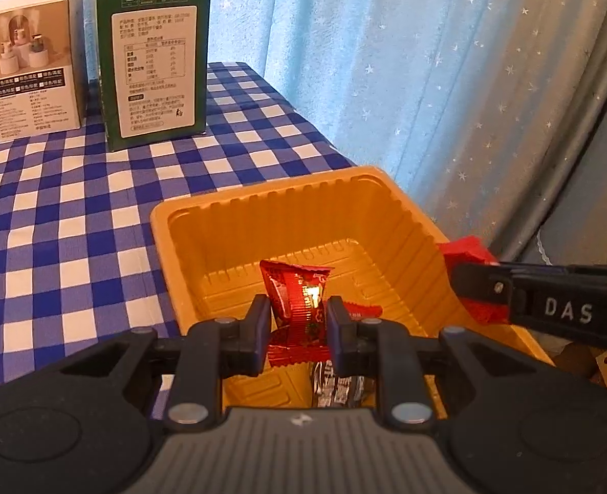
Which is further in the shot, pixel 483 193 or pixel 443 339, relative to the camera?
pixel 483 193

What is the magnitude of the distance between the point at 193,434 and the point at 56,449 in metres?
0.024

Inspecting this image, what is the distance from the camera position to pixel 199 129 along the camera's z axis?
45.4cm

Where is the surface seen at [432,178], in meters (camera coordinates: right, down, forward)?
(0.404, -0.209, 1.133)

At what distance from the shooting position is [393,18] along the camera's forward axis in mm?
672

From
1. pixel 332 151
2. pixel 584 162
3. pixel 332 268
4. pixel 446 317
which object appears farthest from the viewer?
pixel 584 162

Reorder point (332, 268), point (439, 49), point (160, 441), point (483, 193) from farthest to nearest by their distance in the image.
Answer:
point (483, 193) → point (439, 49) → point (332, 268) → point (160, 441)

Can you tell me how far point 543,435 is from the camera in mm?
50

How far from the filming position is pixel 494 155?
40.79 inches

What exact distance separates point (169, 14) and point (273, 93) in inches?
10.52

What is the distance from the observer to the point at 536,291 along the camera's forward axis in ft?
0.395

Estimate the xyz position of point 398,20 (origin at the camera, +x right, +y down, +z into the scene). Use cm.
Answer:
(19.9, -46.3, 67.4)

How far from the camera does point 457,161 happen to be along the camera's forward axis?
3.596 ft

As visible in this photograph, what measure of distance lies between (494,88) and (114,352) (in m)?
1.101

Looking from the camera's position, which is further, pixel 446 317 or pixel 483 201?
pixel 483 201

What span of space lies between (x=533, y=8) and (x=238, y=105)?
824mm

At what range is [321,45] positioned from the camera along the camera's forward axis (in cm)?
71.6

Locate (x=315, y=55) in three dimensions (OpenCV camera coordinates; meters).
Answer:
(0.026, -0.401, 0.736)

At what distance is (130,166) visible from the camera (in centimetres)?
39.3

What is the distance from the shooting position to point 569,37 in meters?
0.707

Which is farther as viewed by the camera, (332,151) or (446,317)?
(332,151)

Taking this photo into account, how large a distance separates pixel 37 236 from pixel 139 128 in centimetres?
18.0

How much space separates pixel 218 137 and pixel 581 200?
1048mm
